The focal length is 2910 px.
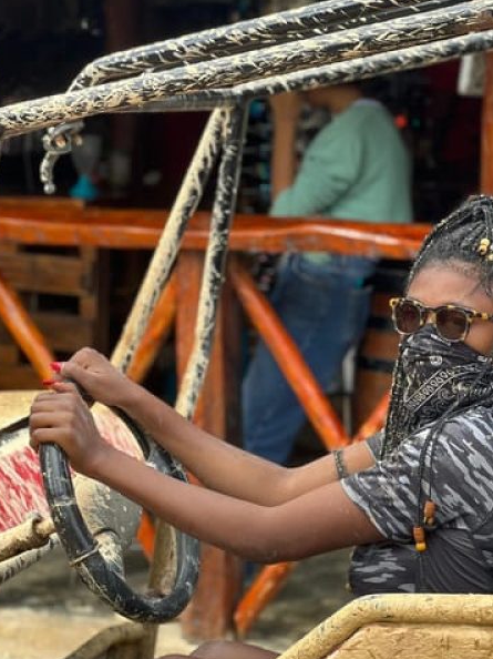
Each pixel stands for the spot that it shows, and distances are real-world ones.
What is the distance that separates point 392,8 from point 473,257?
69 centimetres

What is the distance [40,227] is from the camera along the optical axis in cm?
1012

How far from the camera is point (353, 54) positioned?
4188mm

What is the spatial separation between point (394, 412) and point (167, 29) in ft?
33.7

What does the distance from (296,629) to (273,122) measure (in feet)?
11.9

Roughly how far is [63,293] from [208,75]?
29.2ft

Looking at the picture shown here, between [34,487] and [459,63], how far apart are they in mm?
8439

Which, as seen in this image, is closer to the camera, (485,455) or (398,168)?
(485,455)

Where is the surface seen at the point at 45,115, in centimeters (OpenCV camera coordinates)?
(-29, -31, 419)

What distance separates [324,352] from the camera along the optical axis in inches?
434

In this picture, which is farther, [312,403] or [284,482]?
[312,403]

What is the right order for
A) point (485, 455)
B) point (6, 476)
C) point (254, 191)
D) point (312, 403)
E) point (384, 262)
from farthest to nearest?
1. point (254, 191)
2. point (384, 262)
3. point (312, 403)
4. point (6, 476)
5. point (485, 455)

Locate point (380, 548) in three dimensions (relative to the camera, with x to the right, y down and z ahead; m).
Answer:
(0.22, 0.36, 4.75)

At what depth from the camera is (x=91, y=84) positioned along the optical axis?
4.41 metres

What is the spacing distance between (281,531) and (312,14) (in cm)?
86

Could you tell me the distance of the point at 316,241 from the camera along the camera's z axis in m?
9.36

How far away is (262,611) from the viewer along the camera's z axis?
1047 cm

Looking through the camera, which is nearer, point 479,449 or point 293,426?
point 479,449

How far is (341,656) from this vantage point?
393 centimetres

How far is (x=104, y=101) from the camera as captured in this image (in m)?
4.20

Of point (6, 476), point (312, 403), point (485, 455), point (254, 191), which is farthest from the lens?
point (254, 191)

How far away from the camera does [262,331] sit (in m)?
9.79

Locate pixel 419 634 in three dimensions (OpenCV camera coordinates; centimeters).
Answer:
(23, 41, 390)
